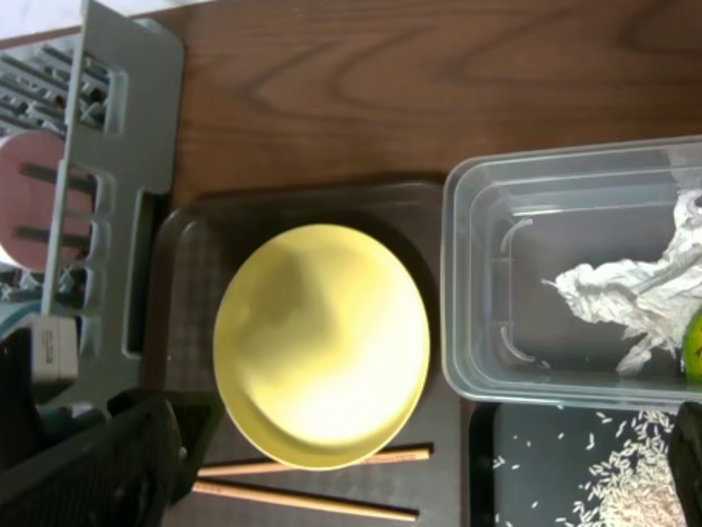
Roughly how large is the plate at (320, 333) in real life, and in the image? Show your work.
Real size ≈ 18.7 cm
Edge pixels: (321, 225), (321, 469)
Size in pixels = 469 − 225 = 244 px
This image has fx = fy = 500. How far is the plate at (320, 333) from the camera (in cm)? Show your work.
Depth = focal length × real size / size in pixels = 500 × 18.7 / 244 = 38.3 cm
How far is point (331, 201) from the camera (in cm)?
41.7
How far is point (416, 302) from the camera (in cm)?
37.4
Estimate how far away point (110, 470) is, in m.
0.076
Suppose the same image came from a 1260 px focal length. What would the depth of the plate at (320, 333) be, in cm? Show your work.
Depth = focal length × real size / size in pixels = 1260 × 18.7 / 244 = 96.6 cm
